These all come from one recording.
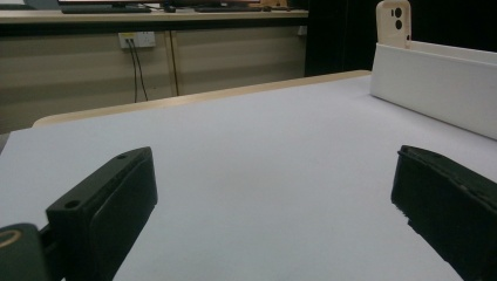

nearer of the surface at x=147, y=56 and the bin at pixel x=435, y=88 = the bin at pixel x=435, y=88
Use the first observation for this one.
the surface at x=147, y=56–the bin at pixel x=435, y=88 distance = 52.6 inches
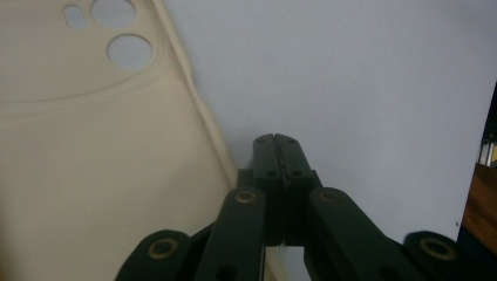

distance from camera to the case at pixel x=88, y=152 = 3.3 inches
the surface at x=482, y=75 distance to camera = 8.4 inches
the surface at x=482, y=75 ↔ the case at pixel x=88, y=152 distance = 11.3 inches
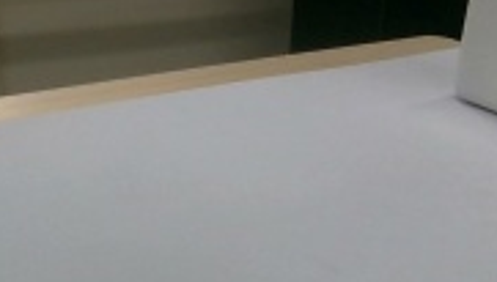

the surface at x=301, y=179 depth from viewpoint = 14.2 inches
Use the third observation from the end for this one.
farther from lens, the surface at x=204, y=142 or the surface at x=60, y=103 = the surface at x=60, y=103
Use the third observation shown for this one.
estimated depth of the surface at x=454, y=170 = 15.3 inches
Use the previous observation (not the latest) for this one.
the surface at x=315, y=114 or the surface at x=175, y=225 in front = the surface at x=175, y=225
